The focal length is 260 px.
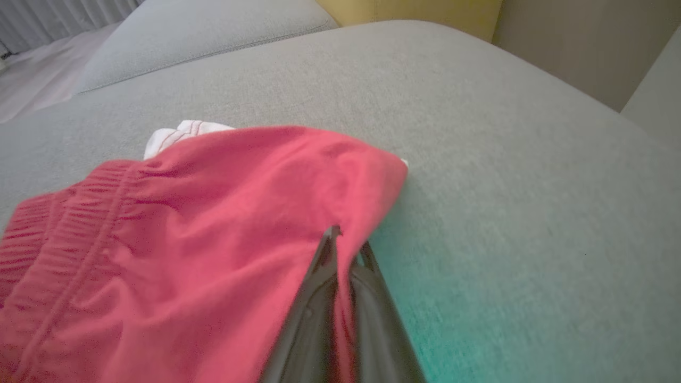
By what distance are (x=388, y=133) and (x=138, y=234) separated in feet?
0.53

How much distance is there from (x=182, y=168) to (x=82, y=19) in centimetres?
398.8

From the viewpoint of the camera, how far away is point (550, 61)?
49.4cm

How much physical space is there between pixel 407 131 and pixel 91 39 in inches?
127.01

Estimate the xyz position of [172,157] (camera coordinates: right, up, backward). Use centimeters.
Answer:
(-8.5, 2.8, -13.1)

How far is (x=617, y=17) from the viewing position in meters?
0.39

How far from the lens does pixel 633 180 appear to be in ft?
0.49

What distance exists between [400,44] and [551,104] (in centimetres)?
17.9

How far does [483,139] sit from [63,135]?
1.147 ft

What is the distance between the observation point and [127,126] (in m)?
0.22

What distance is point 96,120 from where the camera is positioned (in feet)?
0.77

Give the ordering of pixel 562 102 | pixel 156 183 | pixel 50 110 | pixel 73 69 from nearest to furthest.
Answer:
pixel 156 183 → pixel 562 102 → pixel 50 110 → pixel 73 69

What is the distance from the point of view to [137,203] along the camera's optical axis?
126 millimetres

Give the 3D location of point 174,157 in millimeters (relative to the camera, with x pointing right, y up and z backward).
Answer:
(-84, 28, -131)

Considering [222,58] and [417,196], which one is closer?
[417,196]

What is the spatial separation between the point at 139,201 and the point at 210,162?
3.9cm

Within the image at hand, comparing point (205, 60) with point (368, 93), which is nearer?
point (368, 93)

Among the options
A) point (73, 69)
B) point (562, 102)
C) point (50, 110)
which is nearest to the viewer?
point (562, 102)

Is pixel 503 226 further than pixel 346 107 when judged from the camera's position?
No

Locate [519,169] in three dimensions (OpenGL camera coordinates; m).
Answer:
(0.111, 0.027, -0.161)

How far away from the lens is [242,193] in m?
0.13

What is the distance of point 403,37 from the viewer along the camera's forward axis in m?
0.32

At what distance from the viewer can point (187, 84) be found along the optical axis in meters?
0.27
